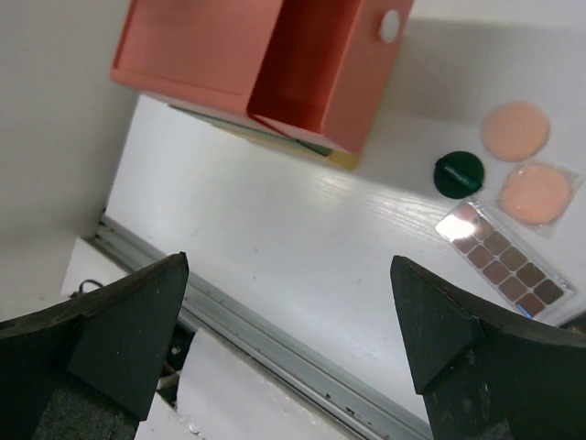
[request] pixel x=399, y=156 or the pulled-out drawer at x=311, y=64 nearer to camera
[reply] the pulled-out drawer at x=311, y=64
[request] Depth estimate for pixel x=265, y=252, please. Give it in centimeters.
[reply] 51.7 cm
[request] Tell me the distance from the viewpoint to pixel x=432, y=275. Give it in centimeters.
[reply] 11.7 cm
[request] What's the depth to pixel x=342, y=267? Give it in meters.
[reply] 0.454 m
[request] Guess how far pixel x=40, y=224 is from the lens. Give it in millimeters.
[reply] 702 mm
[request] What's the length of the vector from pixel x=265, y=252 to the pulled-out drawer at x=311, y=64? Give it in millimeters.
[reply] 275 mm
